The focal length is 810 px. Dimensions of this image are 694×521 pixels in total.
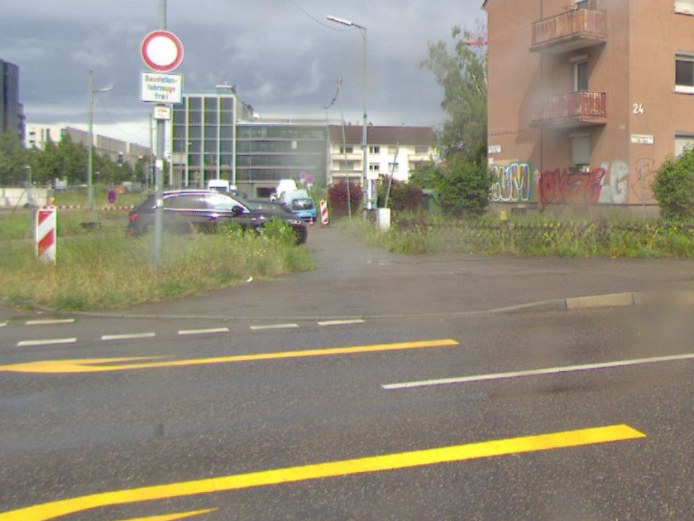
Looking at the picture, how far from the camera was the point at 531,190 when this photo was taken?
32142 mm

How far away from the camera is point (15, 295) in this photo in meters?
11.5

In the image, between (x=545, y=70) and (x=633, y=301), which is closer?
(x=633, y=301)

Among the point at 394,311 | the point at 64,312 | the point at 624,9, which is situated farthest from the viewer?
the point at 624,9

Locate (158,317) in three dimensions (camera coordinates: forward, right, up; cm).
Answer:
(1235, -265, -76)

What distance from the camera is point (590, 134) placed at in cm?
2846

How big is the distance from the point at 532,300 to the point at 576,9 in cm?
2054

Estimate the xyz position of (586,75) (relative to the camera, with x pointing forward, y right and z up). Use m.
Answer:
(28.52, 8.72, 6.44)

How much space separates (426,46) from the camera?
5781 centimetres

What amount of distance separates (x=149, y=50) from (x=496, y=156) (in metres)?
24.1

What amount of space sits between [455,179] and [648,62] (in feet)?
25.9

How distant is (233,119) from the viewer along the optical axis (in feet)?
41.6

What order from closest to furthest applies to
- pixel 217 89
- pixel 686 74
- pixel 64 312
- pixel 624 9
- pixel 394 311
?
1. pixel 394 311
2. pixel 64 312
3. pixel 217 89
4. pixel 624 9
5. pixel 686 74

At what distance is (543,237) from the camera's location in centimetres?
1822

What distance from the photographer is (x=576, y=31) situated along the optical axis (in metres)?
27.2

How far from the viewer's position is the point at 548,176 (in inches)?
1222

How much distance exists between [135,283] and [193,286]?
78cm

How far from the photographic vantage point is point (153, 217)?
21723 millimetres

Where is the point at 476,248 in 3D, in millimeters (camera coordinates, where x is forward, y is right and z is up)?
(18666, 2993, 269)

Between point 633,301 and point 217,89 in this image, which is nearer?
point 633,301

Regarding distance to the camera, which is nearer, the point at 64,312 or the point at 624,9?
the point at 64,312

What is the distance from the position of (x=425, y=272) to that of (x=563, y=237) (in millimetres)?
6170

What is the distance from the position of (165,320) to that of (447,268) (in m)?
4.27
